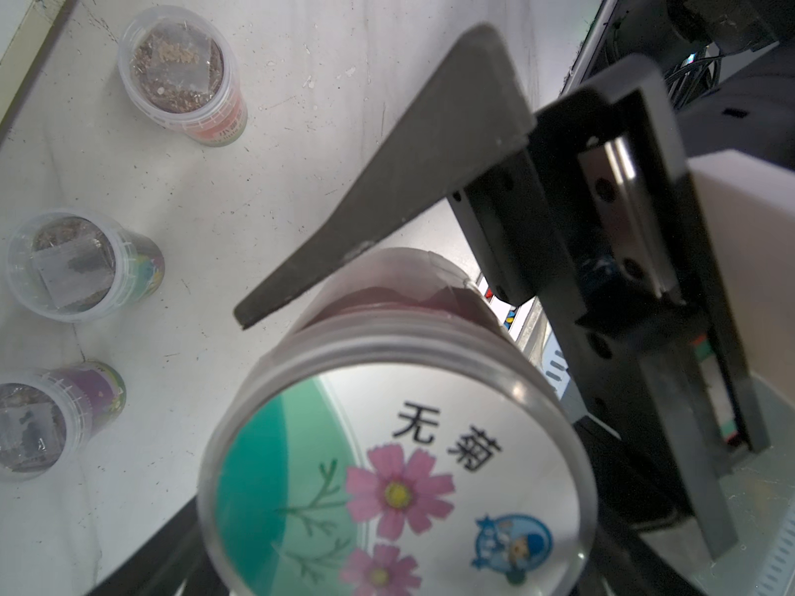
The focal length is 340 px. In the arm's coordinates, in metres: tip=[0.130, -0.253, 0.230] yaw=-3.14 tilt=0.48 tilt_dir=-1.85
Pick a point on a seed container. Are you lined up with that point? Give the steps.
Seed container: pixel (394, 463)
Spot straight below the gripper: (397, 483)
Error right in the image ≈ -0.004 m
Error up in the image ≈ 0.020 m
Image right, in the arm's axes = (cos(yaw), sin(yaw)) = (cos(-3.14), sin(-3.14)) = (-1.000, -0.002)
Image up, in the arm's axes = (-sin(yaw), cos(yaw)) = (0.002, -1.000)
Move = error right × image right + error up × image up = -0.004 × (-1.000, -0.002) + 0.020 × (0.002, -1.000) = (0.004, -0.020) m
New position = tip + move = (0.130, -0.253) + (0.004, -0.020) = (0.134, -0.273) m
Length of the move = √(0.004² + (-0.020)²) = 0.02040 m
Lined up (within 0.02 m)? 0.02040 ≥ 0.02, so no
